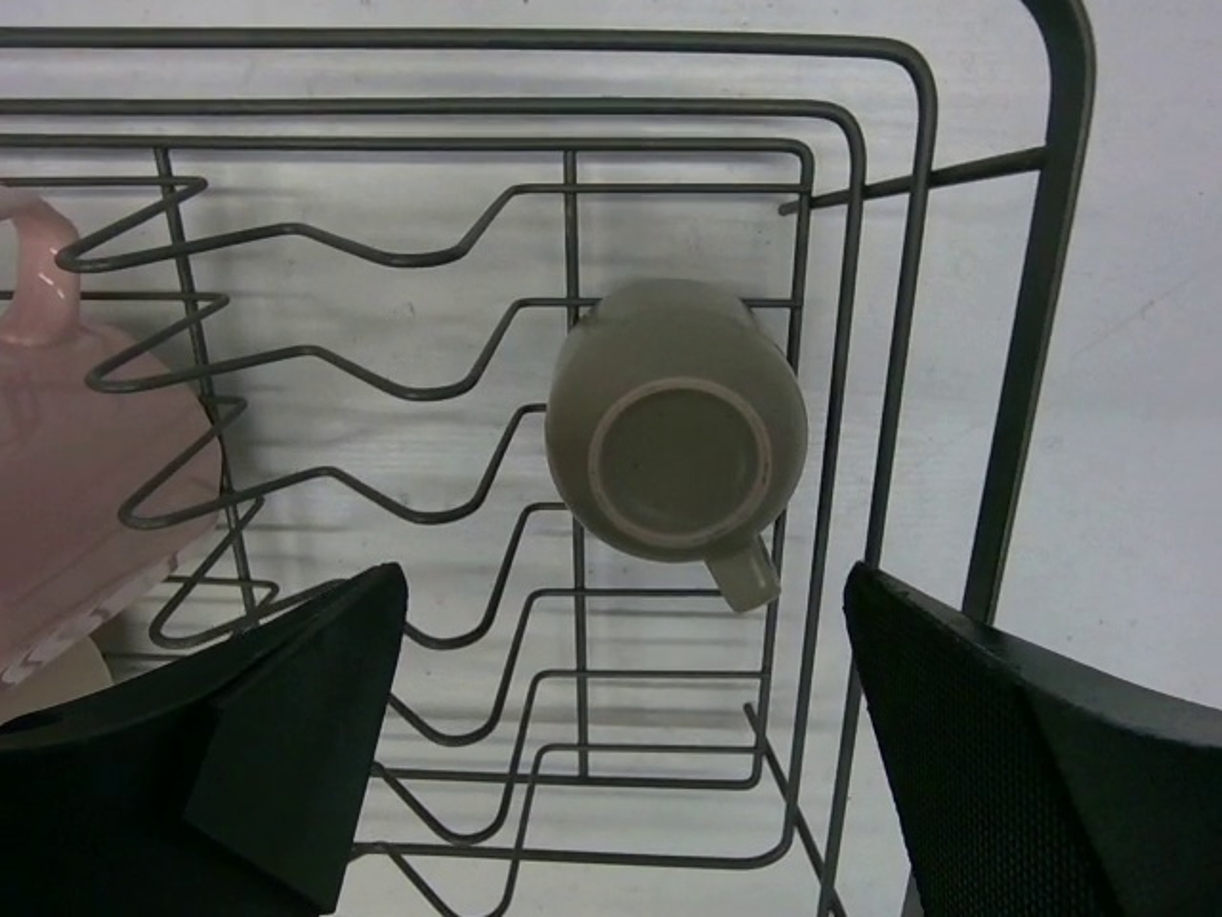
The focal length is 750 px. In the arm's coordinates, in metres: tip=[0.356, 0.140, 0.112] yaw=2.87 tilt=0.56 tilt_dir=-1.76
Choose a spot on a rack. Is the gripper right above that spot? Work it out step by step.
Rack: pixel (562, 300)
Spot straight below the gripper: (624, 520)
Error right in the picture ≈ -0.021 m
Error up in the picture ≈ 0.042 m
Picture right, in the arm's axes = (cos(yaw), sin(yaw)) = (cos(2.87), sin(2.87)) = (-0.963, 0.268)
Picture up, in the arm's axes = (-sin(yaw), cos(yaw)) = (-0.268, -0.963)
Move = error right · picture right + error up · picture up = -0.021 · (-0.963, 0.268) + 0.042 · (-0.268, -0.963) = (0.009, -0.046) m
Goal = tip + move = (0.356, 0.140) + (0.009, -0.046) = (0.365, 0.094) m
Distance to move = √(0.009² + (-0.046)²) = 0.047 m
Lined up (within 0.02 m)? 0.047 ≥ 0.02, so no
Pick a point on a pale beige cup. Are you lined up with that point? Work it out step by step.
Pale beige cup: pixel (676, 409)
Spot straight below the gripper: (624, 520)
Error right in the picture ≈ 0.012 m
Error up in the picture ≈ 0.025 m
Picture right, in the arm's axes = (cos(yaw), sin(yaw)) = (cos(2.87), sin(2.87)) = (-0.963, 0.268)
Picture up, in the arm's axes = (-sin(yaw), cos(yaw)) = (-0.268, -0.963)
Move = error right · picture right + error up · picture up = 0.012 · (-0.963, 0.268) + 0.025 · (-0.268, -0.963) = (-0.018, -0.021) m
Goal = tip + move = (0.356, 0.140) + (-0.018, -0.021) = (0.338, 0.119) m
Distance to move = √((-0.018)² + (-0.021)²) = 0.028 m
Lined up (within 0.02 m)? 0.028 ≥ 0.02, so no
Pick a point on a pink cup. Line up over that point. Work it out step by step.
Pink cup: pixel (79, 447)
Spot straight below the gripper: (624, 520)
Error right in the picture ≈ -0.128 m
Error up in the picture ≈ 0.013 m
Picture right, in the arm's axes = (cos(yaw), sin(yaw)) = (cos(2.87), sin(2.87)) = (-0.963, 0.268)
Picture up, in the arm's axes = (-sin(yaw), cos(yaw)) = (-0.268, -0.963)
Move = error right · picture right + error up · picture up = -0.128 · (-0.963, 0.268) + 0.013 · (-0.268, -0.963) = (0.120, -0.047) m
Goal = tip + move = (0.356, 0.140) + (0.120, -0.047) = (0.476, 0.093) m
Distance to move = √(0.120² + (-0.047)²) = 0.129 m
Lined up before moving (within 0.02 m)? 0.129 ≥ 0.02, so no
